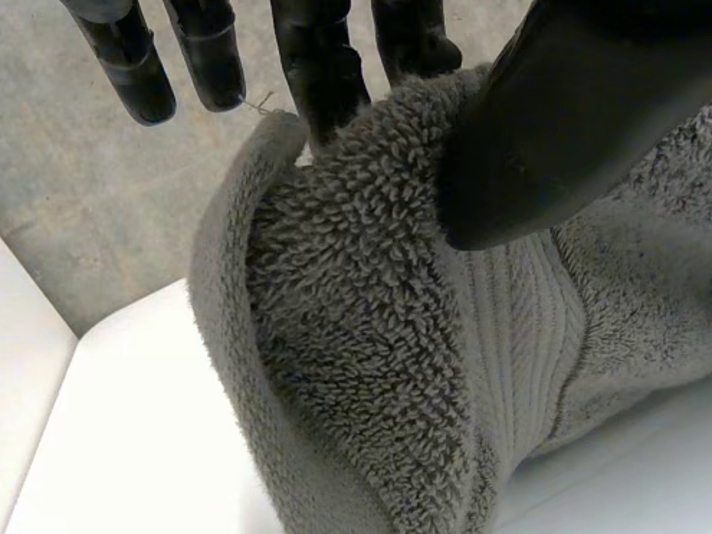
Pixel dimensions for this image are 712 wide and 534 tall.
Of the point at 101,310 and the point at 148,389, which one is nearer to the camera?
the point at 148,389

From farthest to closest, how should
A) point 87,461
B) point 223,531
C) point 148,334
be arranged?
point 148,334
point 87,461
point 223,531

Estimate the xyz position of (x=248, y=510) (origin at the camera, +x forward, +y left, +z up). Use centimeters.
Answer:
(32.9, 6.2, -14.1)

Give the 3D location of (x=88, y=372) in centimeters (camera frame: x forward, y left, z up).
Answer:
(59.2, 27.3, -10.8)

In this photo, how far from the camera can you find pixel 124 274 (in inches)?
27.83

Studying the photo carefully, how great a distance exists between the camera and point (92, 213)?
26.59 inches

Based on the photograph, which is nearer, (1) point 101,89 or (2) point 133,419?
(2) point 133,419

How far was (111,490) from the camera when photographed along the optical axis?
401 millimetres

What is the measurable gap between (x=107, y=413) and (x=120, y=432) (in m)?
0.04

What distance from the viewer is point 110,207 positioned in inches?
26.67

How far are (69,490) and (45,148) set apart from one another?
38.9 cm

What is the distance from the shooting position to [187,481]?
1.225 ft

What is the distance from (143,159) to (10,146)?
0.13 metres

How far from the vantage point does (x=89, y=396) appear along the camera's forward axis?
0.54 meters

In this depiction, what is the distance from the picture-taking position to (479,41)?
2.375ft

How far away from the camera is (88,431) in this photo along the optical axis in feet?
1.59

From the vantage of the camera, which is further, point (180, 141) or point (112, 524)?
point (180, 141)

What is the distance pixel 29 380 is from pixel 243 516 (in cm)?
33.0

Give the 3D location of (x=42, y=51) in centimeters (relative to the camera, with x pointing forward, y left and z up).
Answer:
(60.8, 32.8, 22.6)

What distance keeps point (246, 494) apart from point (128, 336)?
343mm

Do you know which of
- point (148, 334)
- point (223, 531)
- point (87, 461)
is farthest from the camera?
point (148, 334)

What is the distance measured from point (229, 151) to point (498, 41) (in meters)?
0.38

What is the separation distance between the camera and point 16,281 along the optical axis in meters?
0.63
